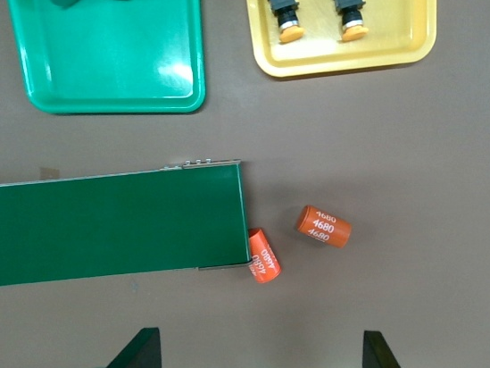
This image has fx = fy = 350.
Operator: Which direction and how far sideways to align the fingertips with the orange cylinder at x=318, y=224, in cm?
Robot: It's 6.2 cm to the right.
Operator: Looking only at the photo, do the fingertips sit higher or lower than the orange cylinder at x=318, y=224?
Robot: The fingertips are lower in the photo.
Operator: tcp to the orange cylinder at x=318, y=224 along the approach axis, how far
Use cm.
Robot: Roughly 38.4 cm.
